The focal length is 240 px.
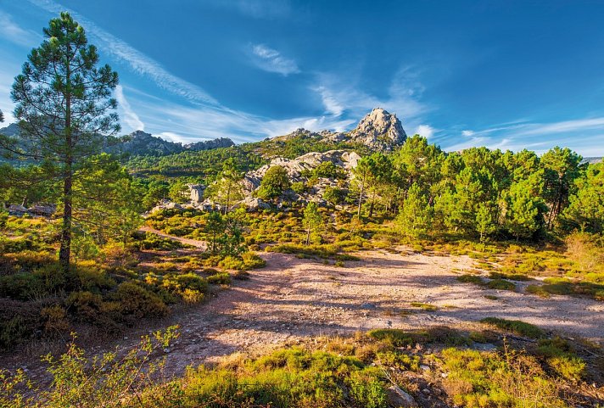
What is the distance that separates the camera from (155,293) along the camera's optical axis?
41.7 feet

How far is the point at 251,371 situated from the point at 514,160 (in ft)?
219

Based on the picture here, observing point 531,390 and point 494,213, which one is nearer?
point 531,390

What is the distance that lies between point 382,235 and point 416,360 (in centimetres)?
3091

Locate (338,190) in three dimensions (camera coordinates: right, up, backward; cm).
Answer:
(964, 363, -6341)

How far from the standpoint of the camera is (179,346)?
8.81m

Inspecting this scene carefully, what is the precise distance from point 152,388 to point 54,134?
494 inches

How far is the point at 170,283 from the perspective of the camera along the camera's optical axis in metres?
14.0

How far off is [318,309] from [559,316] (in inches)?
495

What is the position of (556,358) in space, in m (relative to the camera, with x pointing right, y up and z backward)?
(8.63, -5.25, -8.05)

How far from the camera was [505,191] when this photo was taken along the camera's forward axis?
3856cm

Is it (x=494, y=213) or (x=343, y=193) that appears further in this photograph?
(x=343, y=193)

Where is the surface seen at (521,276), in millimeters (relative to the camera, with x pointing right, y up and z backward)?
(18387, -6046, -19875)

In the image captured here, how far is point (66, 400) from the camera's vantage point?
394 centimetres

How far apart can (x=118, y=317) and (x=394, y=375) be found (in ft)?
35.8

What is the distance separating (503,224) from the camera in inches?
1347

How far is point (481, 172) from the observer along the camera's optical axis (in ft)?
132

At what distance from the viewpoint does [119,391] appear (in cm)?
441

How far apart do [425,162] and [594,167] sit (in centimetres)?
2405

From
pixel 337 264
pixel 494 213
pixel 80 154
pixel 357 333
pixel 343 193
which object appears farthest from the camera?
pixel 343 193

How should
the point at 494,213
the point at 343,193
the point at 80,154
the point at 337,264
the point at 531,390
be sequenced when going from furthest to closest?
1. the point at 343,193
2. the point at 494,213
3. the point at 337,264
4. the point at 80,154
5. the point at 531,390

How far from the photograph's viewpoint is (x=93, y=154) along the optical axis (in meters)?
12.0

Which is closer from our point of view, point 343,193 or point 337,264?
point 337,264
